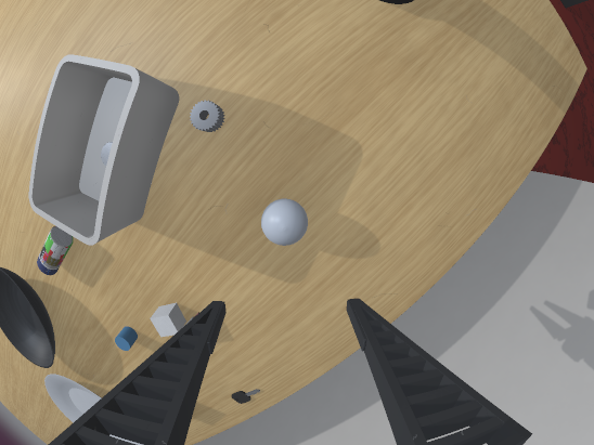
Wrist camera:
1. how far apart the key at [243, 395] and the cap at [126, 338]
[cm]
Around 17.2 cm.
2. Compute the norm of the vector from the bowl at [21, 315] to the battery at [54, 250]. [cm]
Around 25.0 cm.
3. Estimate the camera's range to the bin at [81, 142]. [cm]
The bin at [81, 142] sits about 20.2 cm away.
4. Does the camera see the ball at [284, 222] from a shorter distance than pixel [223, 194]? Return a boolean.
True
